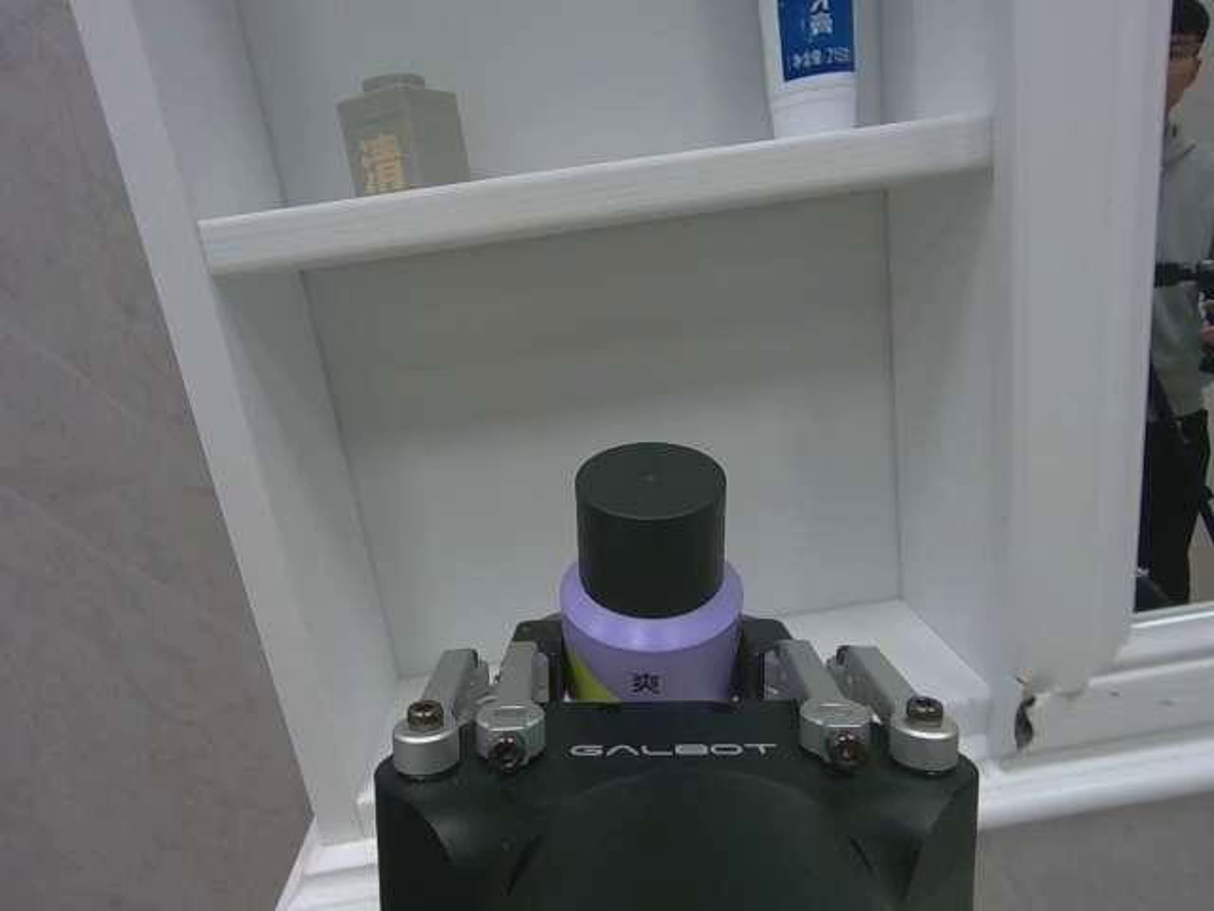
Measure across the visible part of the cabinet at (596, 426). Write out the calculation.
Physical size ≈ 32.0 cm
Opposite edges: (207, 454), (1140, 387)
Size in the image = √((1140 − 207)² + (454 − 387)²) = 935 px
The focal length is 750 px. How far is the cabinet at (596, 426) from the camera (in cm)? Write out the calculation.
Distance from the camera = focal length × physical size ÷ size in the image = 750 × 32.0 ÷ 935 = 25.7 cm
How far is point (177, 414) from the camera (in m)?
0.349
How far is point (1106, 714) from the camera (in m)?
0.287
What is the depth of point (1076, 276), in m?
0.243
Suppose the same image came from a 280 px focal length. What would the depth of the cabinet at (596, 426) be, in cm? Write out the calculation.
Distance from the camera = focal length × physical size ÷ size in the image = 280 × 32.0 ÷ 935 = 9.6 cm
